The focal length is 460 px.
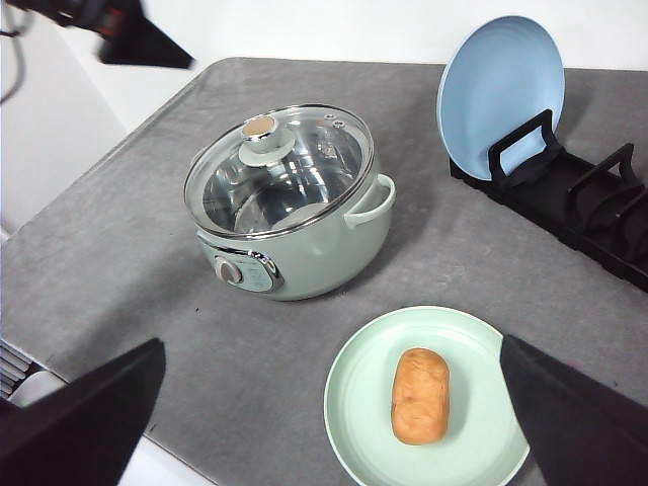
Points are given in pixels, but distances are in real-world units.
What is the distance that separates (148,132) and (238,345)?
2.059 feet

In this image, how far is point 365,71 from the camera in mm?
934

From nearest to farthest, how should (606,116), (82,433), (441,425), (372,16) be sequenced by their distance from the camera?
(82,433), (441,425), (606,116), (372,16)

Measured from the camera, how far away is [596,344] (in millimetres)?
458

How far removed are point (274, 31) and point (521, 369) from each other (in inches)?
41.74

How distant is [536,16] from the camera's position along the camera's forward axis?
74.5cm

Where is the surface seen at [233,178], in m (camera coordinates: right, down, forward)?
(-0.138, -0.087, 0.634)

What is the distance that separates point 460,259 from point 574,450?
0.494 metres

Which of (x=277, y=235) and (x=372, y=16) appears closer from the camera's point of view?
(x=277, y=235)

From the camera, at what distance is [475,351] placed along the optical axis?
475 millimetres

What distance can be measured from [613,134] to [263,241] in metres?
0.512

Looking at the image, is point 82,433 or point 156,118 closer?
point 82,433

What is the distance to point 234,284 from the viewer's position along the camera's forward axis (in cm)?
54.7

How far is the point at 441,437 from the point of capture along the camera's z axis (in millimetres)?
409

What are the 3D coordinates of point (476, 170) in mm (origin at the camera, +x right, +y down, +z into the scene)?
(189, -94, 605)

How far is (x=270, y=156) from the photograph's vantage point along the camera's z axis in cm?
52.5

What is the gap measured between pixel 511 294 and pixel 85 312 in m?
0.583

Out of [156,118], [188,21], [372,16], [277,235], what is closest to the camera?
[277,235]

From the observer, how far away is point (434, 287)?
55.0 cm

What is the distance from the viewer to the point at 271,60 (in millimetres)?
1074

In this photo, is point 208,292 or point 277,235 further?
point 208,292

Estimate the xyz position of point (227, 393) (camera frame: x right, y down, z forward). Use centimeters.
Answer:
(-12.1, 17.3, 52.5)

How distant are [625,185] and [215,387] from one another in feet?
1.760
